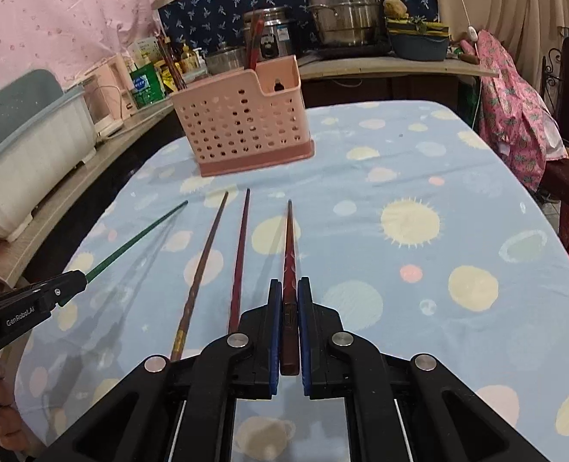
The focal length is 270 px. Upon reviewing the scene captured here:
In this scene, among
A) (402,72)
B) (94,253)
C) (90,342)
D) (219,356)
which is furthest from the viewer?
(402,72)

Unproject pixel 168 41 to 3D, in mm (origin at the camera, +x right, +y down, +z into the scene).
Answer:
(-591, -937, 994)

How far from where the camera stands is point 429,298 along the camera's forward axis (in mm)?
184

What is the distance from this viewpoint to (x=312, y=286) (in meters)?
0.223

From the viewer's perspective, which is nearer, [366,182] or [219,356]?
[219,356]

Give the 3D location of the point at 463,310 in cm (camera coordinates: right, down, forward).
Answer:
(13.7, 6.3, 16.7)

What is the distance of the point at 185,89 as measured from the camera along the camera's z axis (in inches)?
12.37

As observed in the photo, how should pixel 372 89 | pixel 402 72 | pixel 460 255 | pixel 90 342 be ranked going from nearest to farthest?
pixel 460 255 < pixel 90 342 < pixel 402 72 < pixel 372 89

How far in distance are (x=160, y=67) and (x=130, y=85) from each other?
15.98 inches

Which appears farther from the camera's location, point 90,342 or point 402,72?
point 402,72

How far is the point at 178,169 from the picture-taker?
46.0 cm

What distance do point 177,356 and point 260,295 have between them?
0.093 m

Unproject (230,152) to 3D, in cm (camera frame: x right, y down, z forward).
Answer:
(-8.0, -11.7, 38.0)

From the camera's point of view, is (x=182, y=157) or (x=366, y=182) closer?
(x=366, y=182)

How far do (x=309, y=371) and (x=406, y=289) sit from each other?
0.158 m

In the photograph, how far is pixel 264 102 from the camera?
1.069 feet

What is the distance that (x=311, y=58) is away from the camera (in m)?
0.947

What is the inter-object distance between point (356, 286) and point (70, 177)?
648mm

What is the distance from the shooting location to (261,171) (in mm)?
374

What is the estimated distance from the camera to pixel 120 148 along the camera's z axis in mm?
517

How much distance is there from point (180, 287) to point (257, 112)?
24.2 cm

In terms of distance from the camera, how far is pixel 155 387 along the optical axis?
55mm

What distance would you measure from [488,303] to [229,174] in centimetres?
36.9
